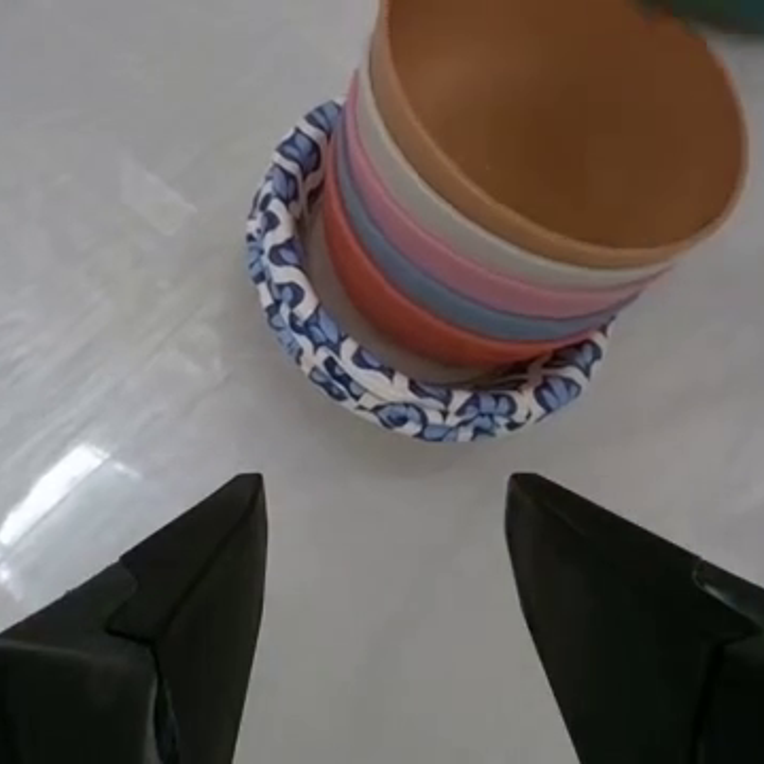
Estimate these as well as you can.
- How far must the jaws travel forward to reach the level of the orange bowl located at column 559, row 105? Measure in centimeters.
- 22.2 cm
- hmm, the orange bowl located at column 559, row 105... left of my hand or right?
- Right
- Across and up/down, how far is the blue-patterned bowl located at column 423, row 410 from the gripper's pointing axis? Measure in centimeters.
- 3.2 cm to the right, 5.3 cm down
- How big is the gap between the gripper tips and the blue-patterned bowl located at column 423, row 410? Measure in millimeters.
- 186 mm
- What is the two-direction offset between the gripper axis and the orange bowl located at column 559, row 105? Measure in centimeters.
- 9.1 cm to the right, 6.9 cm up
